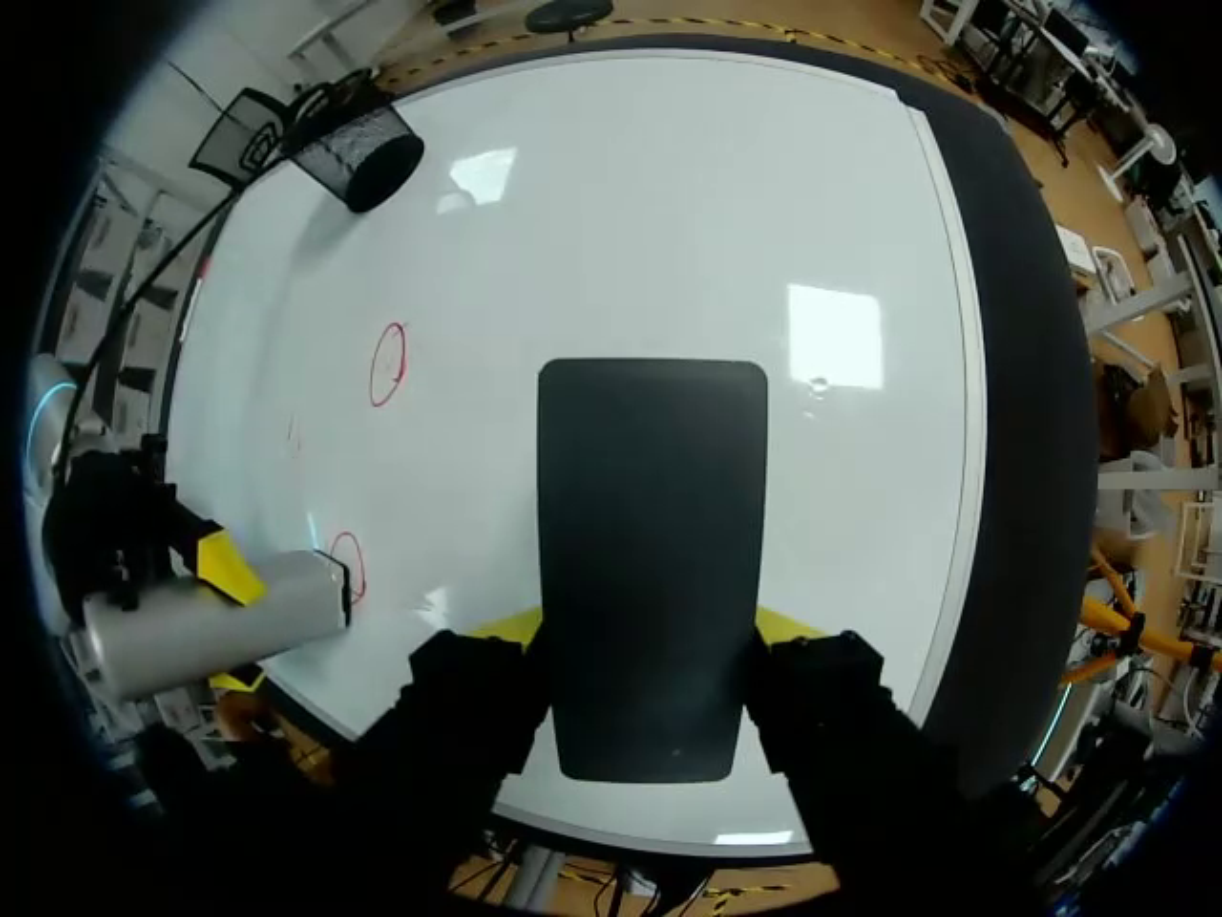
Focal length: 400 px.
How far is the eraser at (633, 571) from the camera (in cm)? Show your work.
Real size: about 4.9 cm
Endpoints: (541, 571), (759, 572)
Size in pixels = sqrt((759 - 541)^2 + (572 - 571)^2) = 218 px
Depth = focal length * real size / size in pixels = 400 * 4.9 / 218 = 9.0 cm
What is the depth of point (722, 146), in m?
0.187
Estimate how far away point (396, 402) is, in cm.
20.3
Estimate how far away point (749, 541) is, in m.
0.084
